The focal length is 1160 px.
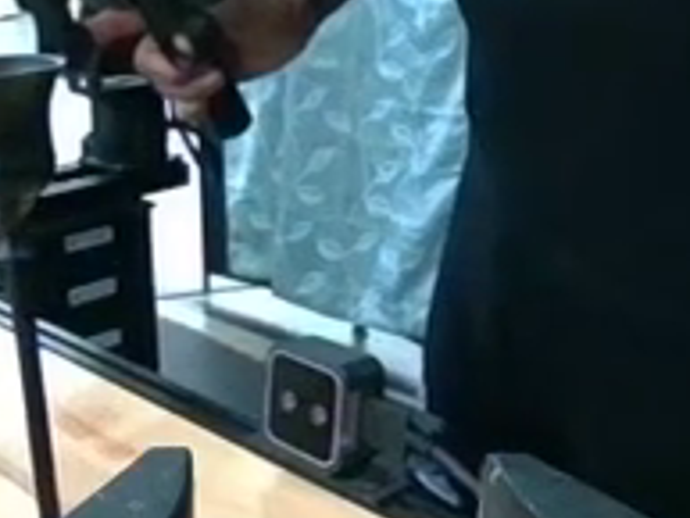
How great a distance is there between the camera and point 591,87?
0.551 metres

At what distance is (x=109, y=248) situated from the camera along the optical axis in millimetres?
938

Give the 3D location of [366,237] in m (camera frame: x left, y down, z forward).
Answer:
(-0.043, -0.049, 2.815)

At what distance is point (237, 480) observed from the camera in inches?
19.89

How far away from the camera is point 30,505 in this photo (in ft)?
1.583

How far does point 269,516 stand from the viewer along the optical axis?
476 millimetres

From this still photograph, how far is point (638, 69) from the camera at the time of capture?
53.1 cm

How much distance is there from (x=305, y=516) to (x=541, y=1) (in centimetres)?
26.2

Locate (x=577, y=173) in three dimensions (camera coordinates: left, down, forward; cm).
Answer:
(-11.0, -4.1, 57.6)

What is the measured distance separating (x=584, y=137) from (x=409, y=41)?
221.2 cm

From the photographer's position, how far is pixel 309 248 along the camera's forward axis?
290.5 cm

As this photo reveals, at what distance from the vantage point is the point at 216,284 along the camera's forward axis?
305.3 centimetres

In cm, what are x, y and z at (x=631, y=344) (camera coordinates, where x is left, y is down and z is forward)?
(-13.9, 4.3, 58.3)

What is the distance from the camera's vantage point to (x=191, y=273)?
3.048 meters

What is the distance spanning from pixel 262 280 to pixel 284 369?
2.508 meters
